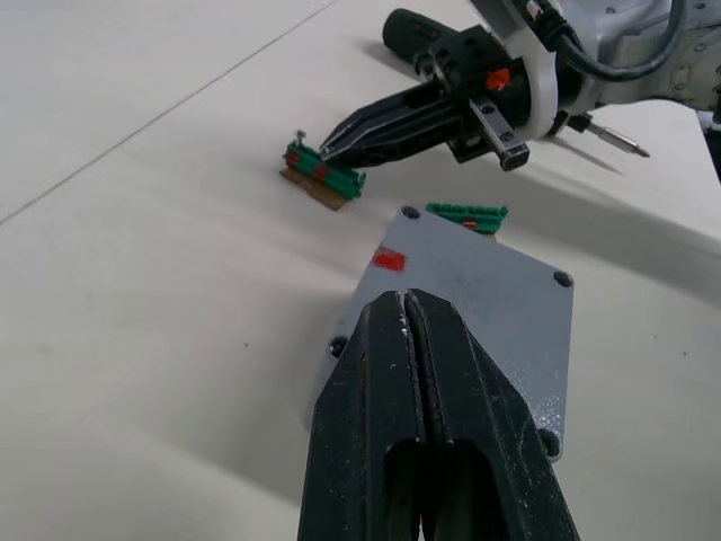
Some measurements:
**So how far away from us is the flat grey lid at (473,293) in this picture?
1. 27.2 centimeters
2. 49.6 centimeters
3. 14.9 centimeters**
3

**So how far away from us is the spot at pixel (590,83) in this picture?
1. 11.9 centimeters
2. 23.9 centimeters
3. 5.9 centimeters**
2

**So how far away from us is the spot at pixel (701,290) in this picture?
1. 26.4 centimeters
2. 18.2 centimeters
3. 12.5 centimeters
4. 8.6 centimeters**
1

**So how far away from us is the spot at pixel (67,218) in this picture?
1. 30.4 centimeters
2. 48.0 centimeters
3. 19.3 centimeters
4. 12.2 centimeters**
3

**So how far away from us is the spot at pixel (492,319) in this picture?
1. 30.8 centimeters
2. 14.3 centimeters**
2

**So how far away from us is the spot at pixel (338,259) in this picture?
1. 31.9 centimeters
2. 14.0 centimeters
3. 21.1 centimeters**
3

